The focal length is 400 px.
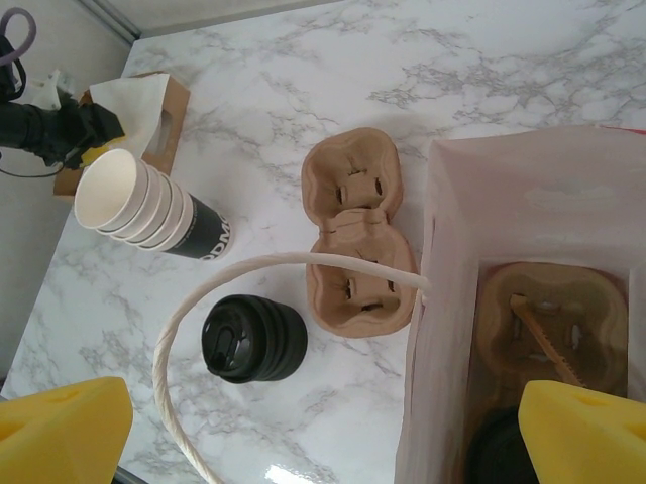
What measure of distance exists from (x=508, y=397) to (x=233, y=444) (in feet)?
1.003

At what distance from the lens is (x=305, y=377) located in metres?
0.440

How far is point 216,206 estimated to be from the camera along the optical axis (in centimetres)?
57.2

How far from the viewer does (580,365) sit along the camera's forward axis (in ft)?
1.048

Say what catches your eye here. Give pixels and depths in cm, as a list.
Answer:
- pulp carrier (550,323): 35.1 cm

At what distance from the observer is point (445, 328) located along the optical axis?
220mm

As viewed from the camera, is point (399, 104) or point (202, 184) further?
point (202, 184)

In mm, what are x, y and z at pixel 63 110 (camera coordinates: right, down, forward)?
(-346, -180, 524)

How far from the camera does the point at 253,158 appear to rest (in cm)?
56.7

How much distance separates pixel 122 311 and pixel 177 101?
345 millimetres

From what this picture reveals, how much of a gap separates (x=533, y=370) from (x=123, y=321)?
1.766 ft

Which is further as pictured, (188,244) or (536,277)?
(188,244)

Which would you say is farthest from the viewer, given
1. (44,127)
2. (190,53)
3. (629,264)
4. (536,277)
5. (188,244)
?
(190,53)

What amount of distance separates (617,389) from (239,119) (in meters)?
0.551

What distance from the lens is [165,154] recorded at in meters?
0.626

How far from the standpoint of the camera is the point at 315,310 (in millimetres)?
385

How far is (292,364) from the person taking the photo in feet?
1.412

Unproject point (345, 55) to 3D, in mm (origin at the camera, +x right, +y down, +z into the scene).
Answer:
(32, -263, 548)
